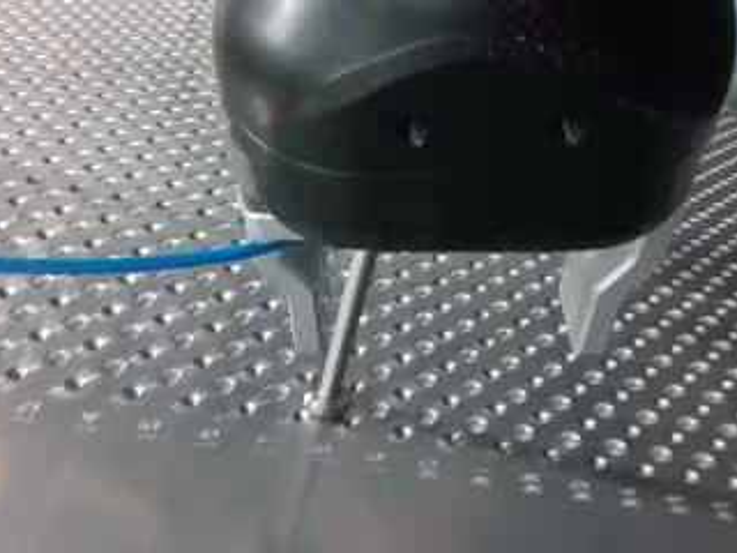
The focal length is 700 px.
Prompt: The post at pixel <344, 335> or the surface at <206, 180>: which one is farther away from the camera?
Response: When the post at pixel <344, 335> and the surface at <206, 180> are compared by camera distance, the farther is the surface at <206, 180>.

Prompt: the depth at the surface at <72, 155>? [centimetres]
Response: The estimated depth of the surface at <72, 155> from the camera is 37 centimetres.

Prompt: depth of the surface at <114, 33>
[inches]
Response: Relative to the camera, the surface at <114, 33> sits at a depth of 20 inches.

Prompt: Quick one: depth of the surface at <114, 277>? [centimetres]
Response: The range from the camera to the surface at <114, 277> is 30 centimetres.

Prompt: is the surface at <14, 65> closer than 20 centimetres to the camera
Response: no

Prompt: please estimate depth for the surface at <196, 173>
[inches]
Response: The surface at <196, 173> has a depth from the camera of 15 inches.

